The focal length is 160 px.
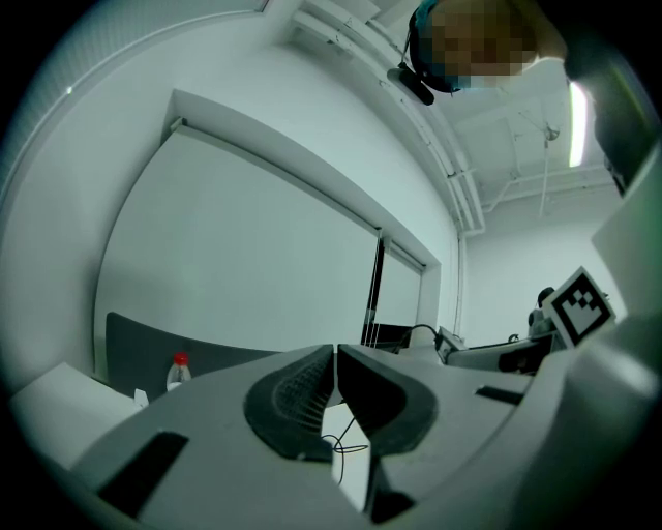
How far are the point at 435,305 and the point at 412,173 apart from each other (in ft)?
4.09

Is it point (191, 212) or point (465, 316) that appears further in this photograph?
point (465, 316)

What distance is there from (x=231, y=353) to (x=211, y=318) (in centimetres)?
20.2

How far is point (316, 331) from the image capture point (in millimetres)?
692

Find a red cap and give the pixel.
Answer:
(180,357)

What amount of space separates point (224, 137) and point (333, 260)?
2.571ft

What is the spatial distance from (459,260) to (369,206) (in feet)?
7.43

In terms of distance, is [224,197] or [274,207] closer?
[224,197]

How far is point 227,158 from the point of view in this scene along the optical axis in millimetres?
507

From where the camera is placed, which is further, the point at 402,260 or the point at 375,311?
the point at 402,260

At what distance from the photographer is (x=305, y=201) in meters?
0.71

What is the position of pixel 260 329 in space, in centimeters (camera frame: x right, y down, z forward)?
(-27.9, 25.2, 55.2)

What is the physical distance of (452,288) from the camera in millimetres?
1656

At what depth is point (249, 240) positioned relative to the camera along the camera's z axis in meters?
0.56

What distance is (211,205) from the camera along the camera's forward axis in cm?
47.8

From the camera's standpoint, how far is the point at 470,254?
2153 millimetres

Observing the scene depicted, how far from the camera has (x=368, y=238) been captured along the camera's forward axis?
955mm

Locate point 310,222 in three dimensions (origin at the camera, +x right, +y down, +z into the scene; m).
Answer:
(-0.099, -0.207, 0.723)
